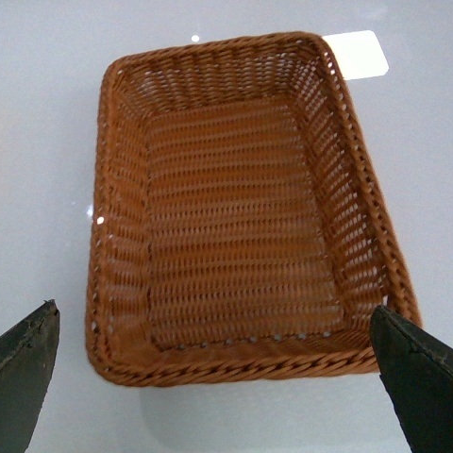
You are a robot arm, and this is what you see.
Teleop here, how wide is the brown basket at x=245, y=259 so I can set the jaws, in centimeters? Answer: Approximately 24.0 cm.
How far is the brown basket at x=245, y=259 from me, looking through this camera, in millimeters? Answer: It's 357 mm away.
